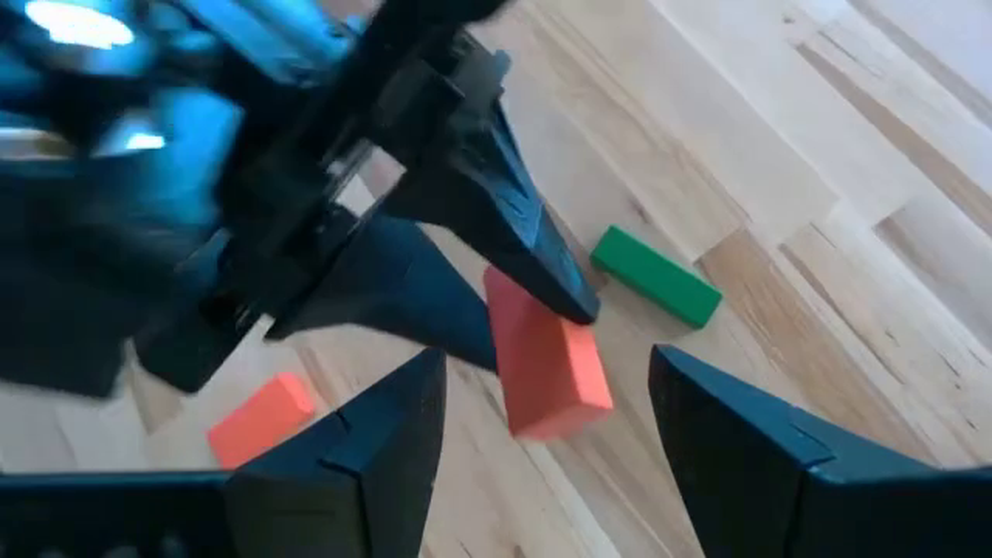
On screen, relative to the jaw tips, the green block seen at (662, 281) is higher.
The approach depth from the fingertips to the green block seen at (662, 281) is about 170 millimetres.
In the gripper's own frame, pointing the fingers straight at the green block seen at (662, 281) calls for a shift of 77 millimetres to the right and 45 millimetres down.
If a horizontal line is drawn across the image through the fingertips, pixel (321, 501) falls below it.
